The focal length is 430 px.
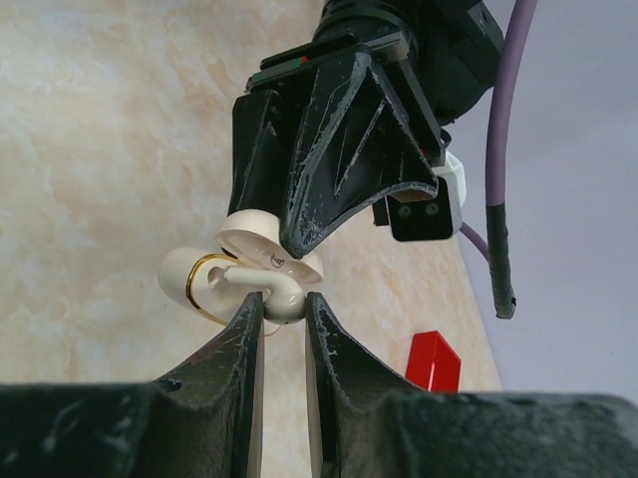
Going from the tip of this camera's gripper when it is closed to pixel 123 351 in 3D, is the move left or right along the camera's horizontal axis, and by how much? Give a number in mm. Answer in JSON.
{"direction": "left", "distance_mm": 116}

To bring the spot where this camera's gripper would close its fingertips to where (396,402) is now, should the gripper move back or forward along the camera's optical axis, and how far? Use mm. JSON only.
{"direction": "back", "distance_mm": 113}

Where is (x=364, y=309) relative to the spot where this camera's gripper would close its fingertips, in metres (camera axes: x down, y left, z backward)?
(0.057, -0.061, -0.339)

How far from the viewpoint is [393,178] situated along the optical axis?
0.685 feet

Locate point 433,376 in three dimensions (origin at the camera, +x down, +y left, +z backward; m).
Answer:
(0.175, -0.144, -0.550)

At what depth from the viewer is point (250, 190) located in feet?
0.557

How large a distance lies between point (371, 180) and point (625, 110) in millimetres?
580

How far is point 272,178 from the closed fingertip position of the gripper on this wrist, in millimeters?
57

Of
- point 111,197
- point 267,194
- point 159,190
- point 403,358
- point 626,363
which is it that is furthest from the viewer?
point 626,363

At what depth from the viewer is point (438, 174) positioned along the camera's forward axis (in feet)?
0.858

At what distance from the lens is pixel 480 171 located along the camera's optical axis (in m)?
0.728

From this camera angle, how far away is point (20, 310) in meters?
0.235

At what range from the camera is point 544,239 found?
2.213 feet

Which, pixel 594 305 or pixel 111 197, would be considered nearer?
pixel 111 197

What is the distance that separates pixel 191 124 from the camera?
1.216ft

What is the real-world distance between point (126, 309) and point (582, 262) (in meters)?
0.629

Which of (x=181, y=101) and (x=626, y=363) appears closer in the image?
(x=181, y=101)

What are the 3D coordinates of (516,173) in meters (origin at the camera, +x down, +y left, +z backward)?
(-0.103, -0.312, -0.693)

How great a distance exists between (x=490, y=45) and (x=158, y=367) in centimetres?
29.2

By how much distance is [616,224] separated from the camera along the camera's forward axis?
0.615 meters

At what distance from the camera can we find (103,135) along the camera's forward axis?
304mm

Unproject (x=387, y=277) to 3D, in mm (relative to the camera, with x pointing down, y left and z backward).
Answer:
(48, -84, -544)

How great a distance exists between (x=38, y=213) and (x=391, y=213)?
0.729ft

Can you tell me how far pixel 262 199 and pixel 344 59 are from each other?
0.064m

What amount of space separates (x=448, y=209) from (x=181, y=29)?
301mm

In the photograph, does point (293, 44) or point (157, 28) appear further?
point (293, 44)

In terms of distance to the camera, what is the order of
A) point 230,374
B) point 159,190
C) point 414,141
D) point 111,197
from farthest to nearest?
point 159,190
point 111,197
point 414,141
point 230,374
